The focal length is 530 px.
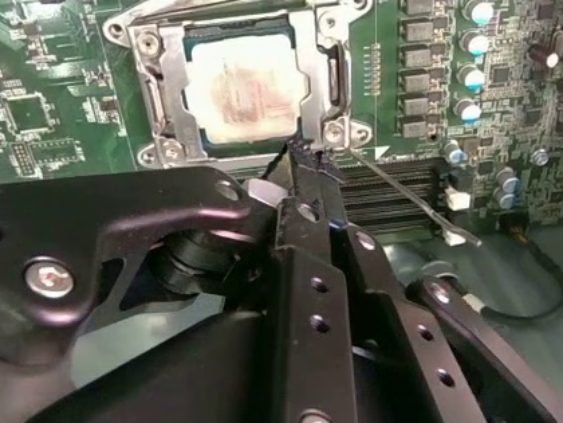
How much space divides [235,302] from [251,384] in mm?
36

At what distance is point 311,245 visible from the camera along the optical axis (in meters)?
0.11

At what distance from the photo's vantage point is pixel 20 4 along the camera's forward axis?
0.636ft

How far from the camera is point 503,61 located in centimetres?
21.8

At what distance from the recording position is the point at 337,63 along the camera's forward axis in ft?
0.69

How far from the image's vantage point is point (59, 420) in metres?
0.06

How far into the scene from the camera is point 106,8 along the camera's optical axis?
19.7 centimetres

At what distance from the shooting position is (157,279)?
106mm

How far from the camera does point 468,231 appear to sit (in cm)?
26.6

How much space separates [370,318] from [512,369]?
28 millimetres

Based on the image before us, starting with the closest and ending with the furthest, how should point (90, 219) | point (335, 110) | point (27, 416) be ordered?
point (27, 416) < point (90, 219) < point (335, 110)

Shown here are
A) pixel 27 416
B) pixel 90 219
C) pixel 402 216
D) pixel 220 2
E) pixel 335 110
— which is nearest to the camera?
pixel 27 416

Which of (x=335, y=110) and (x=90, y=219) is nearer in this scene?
(x=90, y=219)

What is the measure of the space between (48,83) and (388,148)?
0.15 m

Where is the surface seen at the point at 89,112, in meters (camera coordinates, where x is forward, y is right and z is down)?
(0.219, -0.080, -0.041)

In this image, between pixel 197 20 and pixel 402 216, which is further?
pixel 402 216

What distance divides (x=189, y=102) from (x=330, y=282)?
0.14 metres

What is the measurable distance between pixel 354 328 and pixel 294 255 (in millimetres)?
21

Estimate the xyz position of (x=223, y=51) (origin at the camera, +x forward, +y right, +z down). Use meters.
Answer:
(0.200, -0.022, -0.060)

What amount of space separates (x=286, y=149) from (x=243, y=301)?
0.07 metres

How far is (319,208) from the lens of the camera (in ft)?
0.43

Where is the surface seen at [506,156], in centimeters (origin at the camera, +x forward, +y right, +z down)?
(24.2, 10.1, -2.5)

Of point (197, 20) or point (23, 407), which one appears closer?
point (23, 407)
